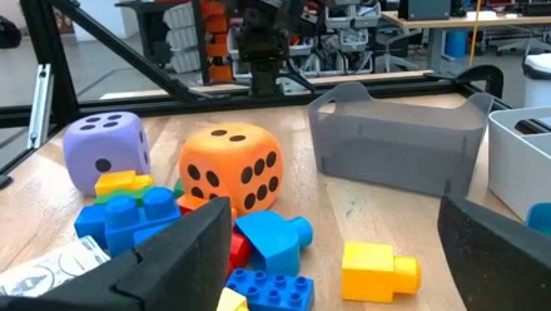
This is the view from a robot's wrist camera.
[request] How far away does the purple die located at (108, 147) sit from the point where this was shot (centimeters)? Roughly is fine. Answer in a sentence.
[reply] Seen from the camera, the purple die located at (108, 147) lies at a depth of 46 centimeters.
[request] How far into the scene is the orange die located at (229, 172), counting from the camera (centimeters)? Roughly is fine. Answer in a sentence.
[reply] The estimated depth of the orange die located at (229, 172) from the camera is 38 centimeters.
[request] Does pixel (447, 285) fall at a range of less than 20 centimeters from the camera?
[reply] no
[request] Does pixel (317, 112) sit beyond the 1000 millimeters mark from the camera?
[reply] no
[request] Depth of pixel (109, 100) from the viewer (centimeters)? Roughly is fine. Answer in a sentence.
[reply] From the viewpoint of this photo, pixel (109, 100) is 77 centimeters away.
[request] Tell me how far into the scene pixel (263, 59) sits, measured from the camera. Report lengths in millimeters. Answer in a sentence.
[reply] The z-distance from the camera to pixel (263, 59) is 724 millimeters.
